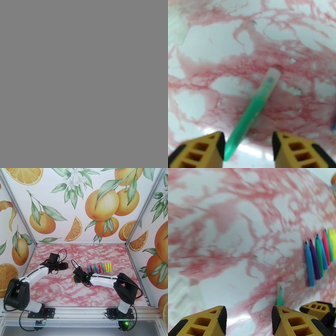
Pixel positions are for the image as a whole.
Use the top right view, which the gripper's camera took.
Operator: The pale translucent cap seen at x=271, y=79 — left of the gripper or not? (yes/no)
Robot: no
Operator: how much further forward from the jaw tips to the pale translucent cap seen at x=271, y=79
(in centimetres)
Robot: about 6.1 centimetres
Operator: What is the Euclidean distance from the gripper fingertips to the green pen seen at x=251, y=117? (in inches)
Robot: about 1.4 inches
